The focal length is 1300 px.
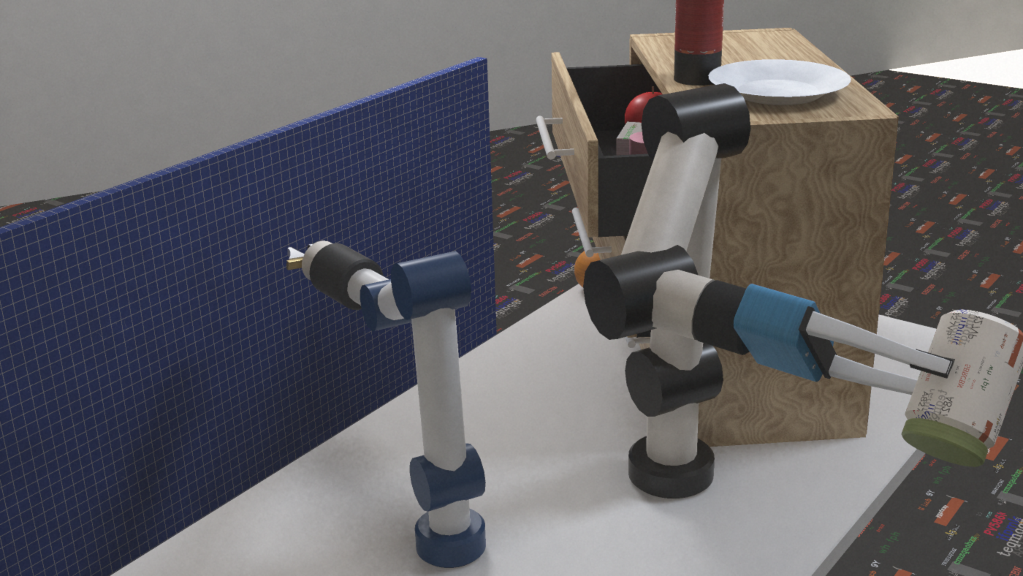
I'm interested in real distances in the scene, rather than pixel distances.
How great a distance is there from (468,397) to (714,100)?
24.40 inches

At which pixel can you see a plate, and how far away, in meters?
[780, 80], 1.640 meters

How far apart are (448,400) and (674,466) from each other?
1.083ft

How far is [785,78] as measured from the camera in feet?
5.396

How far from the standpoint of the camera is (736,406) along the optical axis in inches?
64.54

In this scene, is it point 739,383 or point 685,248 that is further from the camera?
point 739,383

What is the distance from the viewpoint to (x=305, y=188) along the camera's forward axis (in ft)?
6.552

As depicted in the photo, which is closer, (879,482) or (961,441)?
(961,441)

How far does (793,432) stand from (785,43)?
1.824ft

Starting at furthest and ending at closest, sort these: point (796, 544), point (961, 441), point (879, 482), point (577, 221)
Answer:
point (577, 221) → point (879, 482) → point (796, 544) → point (961, 441)

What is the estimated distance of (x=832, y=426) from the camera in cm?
166.2

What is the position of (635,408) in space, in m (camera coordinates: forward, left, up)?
(1.754, -0.167, -0.164)

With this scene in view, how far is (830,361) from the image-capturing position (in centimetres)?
122.2

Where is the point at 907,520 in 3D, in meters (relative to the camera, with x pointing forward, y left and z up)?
(2.895, -0.883, -0.519)

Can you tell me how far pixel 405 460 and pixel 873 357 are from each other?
23.78 inches

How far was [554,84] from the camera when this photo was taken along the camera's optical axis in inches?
72.97

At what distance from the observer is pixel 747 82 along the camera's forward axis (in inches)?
64.42

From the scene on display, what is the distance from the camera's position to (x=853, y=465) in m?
1.613
